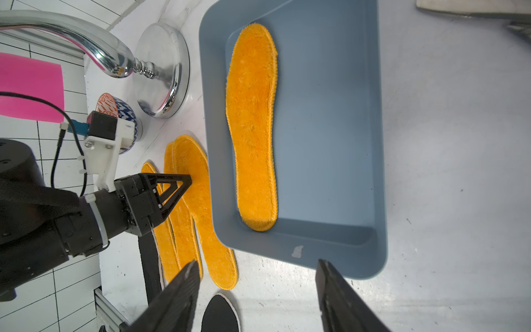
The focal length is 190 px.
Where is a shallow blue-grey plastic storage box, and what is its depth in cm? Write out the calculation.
Position in the image: (327, 113)
Edges: (207, 142), (382, 135)
Apparent span = √((382 − 207)² + (142 − 135)²) = 175 px
Actual span ≈ 19.1 cm
Depth = focal length × actual span / apparent span = 190 × 19.1 / 175 = 20.7 cm
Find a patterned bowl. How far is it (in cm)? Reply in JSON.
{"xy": [111, 105], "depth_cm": 37.0}
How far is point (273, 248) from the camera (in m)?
0.211
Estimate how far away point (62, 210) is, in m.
0.176
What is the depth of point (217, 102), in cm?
24.8
